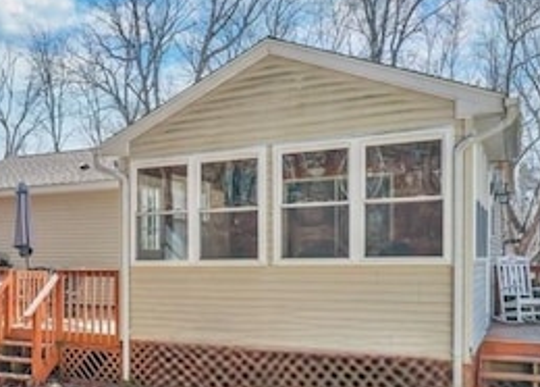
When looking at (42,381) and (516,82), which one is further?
(516,82)

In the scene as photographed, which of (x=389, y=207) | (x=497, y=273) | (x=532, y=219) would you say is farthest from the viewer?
(x=532, y=219)

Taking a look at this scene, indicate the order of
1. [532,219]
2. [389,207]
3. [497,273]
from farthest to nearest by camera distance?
[532,219] > [497,273] > [389,207]

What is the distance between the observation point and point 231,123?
7955mm

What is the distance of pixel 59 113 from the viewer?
28.4 metres

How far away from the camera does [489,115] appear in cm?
726

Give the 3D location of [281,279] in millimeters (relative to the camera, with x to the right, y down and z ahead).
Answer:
(100, 975, 7639)

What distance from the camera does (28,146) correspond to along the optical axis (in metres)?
29.0

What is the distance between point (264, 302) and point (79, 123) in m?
21.9

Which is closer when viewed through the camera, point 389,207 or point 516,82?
point 389,207

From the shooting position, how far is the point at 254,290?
7718 millimetres

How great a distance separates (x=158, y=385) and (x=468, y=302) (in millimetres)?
3593

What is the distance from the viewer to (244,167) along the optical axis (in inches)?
310

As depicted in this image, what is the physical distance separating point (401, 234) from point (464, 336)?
3.83 ft

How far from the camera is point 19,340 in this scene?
828 cm

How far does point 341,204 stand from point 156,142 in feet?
7.70

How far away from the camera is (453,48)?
2218 centimetres

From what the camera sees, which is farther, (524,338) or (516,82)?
(516,82)

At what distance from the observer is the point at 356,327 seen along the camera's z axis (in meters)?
7.37

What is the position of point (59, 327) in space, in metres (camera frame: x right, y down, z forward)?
(-2.71, 1.72, 8.30)

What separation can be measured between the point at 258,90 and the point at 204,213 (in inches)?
58.8

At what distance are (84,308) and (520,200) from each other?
15.6 metres

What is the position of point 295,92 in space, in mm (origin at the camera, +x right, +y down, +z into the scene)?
(227, -1061, 7750)
